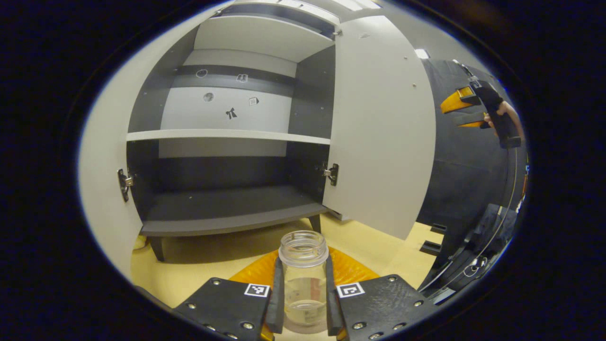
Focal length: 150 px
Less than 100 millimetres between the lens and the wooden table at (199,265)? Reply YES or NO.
NO
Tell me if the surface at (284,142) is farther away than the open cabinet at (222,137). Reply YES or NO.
YES
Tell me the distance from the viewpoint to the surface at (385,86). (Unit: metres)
roughly 0.232 metres
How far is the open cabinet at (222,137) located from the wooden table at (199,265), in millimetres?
roughly 344 millimetres
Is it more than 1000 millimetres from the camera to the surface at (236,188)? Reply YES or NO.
NO
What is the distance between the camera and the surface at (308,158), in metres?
roughly 0.467 metres
